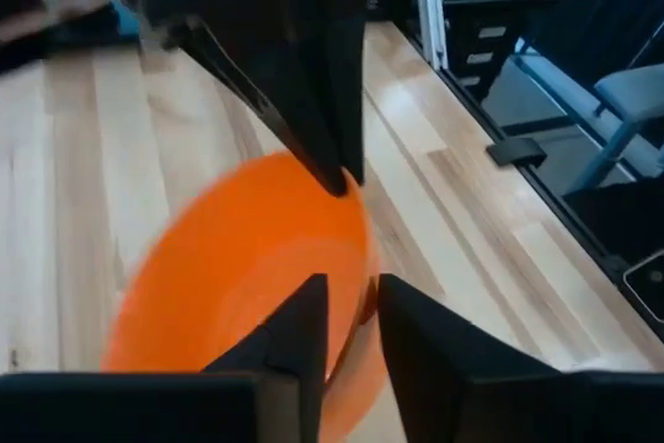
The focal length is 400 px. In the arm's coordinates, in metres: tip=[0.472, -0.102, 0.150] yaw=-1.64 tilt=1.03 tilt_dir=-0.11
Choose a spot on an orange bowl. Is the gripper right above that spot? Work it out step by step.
Orange bowl: pixel (235, 244)
Going straight down, the gripper lands at: (321, 428)
Gap right in the image ≈ -0.047 m
Gap up in the image ≈ 0.060 m
Image right, in the arm's axes = (cos(yaw), sin(yaw)) = (cos(-1.64), sin(-1.64)) = (-0.069, -0.998)
Image up, in the arm's axes = (-sin(yaw), cos(yaw)) = (0.998, -0.069)
Move = gap right × image right + gap up × image up = -0.047 × (-0.069, -0.998) + 0.060 × (0.998, -0.069) = (0.063, 0.043) m
New position = tip + move = (0.472, -0.102) + (0.063, 0.043) = (0.535, -0.059) m
Length of the move = √(0.063² + 0.043²) = 0.076 m
Lined up (within 0.02 m)? 0.076 ≥ 0.02, so no
